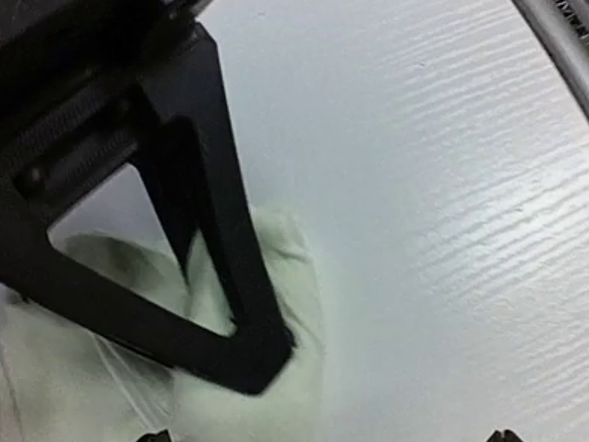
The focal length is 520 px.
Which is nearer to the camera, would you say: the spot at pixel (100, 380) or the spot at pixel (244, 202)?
The spot at pixel (244, 202).
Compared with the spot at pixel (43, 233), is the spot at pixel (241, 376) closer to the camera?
No.
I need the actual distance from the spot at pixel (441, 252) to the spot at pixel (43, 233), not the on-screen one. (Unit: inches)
4.0 in.
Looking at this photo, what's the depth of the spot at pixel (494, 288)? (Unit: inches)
5.2 in.
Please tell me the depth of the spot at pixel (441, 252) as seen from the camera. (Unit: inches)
5.5 in.
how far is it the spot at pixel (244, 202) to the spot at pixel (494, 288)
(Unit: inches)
2.8 in.
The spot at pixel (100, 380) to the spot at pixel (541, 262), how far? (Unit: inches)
5.2 in.
